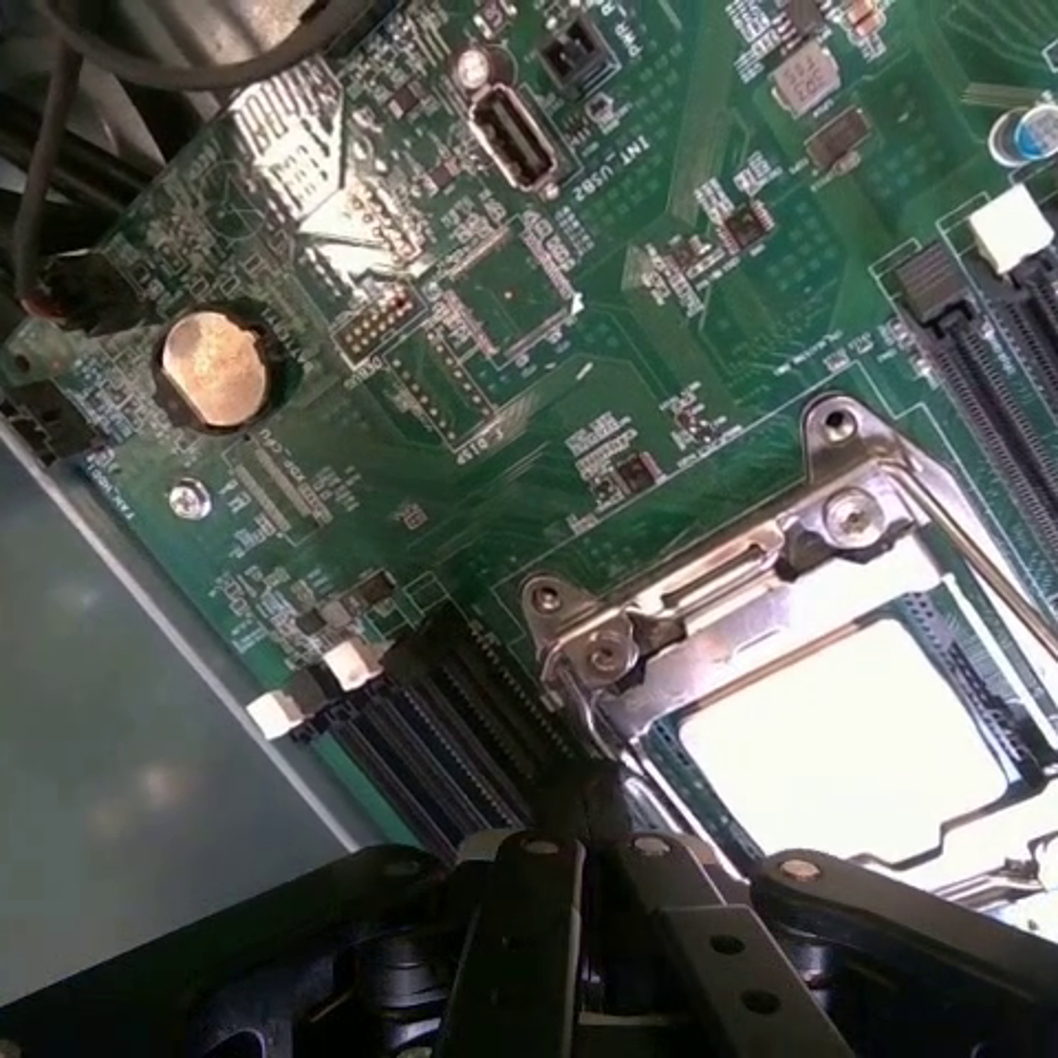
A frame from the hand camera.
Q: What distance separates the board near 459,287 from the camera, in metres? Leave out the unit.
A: 0.138
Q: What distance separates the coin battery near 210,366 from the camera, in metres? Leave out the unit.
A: 0.147
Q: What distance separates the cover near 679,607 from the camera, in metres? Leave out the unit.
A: 0.141
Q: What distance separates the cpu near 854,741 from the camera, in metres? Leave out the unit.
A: 0.141
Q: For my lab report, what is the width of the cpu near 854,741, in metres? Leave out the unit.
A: 0.041
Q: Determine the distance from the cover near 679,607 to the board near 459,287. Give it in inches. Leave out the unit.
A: 2.5
